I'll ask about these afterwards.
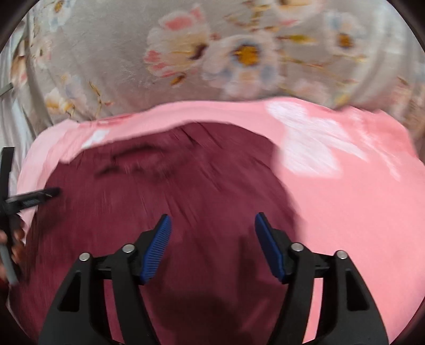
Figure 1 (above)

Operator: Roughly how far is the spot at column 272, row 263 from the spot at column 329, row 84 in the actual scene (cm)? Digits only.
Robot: 53.6
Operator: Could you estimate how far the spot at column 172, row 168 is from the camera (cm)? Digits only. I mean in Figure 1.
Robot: 24.1
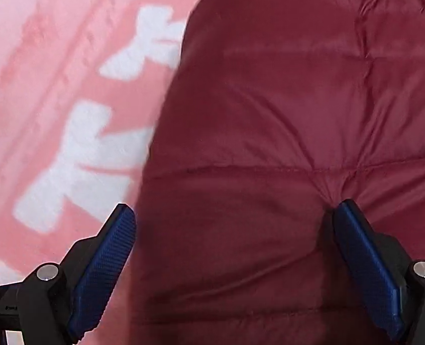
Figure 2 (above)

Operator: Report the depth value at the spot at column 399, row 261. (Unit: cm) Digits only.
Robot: 7.3
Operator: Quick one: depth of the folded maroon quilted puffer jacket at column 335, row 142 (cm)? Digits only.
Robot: 11.9
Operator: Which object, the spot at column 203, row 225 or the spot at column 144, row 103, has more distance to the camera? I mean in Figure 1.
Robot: spot at column 144, row 103
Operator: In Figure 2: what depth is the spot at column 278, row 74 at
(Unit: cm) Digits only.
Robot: 13.7
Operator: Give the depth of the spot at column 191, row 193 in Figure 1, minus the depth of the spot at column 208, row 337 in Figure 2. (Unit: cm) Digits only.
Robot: 10.5
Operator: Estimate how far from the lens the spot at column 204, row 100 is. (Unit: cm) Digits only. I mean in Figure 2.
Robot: 14.4
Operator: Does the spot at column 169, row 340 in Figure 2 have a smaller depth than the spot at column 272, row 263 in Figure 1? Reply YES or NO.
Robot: NO
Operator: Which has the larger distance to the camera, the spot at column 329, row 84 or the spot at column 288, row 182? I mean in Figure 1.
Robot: spot at column 329, row 84
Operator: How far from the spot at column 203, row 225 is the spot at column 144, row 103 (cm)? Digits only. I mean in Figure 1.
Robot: 46.4
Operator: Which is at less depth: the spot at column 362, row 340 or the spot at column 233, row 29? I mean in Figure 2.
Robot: spot at column 362, row 340
